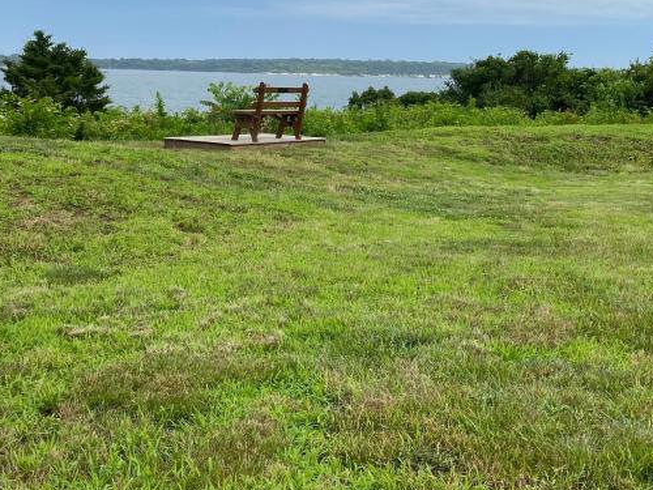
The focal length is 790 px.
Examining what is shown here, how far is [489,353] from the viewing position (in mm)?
4168

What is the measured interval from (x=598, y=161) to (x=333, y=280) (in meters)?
12.9

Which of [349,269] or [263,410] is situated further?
[349,269]

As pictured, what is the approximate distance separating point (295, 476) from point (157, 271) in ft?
12.4

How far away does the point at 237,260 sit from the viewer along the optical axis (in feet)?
22.3

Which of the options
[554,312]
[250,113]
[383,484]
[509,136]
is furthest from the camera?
[509,136]

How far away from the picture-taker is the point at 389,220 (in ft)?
29.5

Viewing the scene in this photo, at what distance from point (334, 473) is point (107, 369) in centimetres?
162

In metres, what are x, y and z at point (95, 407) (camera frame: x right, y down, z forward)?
(-1.01, 0.71, 3.66)

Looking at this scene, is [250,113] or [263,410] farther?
[250,113]

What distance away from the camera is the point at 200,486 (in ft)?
9.47

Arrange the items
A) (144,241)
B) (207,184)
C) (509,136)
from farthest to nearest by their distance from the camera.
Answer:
(509,136) → (207,184) → (144,241)

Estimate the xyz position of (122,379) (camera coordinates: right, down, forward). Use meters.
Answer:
(-0.97, 0.64, 3.92)

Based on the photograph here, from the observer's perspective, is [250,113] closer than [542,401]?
No

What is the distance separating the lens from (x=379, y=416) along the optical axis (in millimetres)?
3383

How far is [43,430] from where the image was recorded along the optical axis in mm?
3419

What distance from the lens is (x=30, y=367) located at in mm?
4161

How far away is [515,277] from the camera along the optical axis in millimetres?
5957

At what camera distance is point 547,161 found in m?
17.0

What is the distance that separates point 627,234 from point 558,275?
229 centimetres

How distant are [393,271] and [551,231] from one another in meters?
2.69

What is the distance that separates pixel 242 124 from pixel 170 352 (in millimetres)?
10507

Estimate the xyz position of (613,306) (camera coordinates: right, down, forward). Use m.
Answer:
(1.86, 0.40, 5.03)
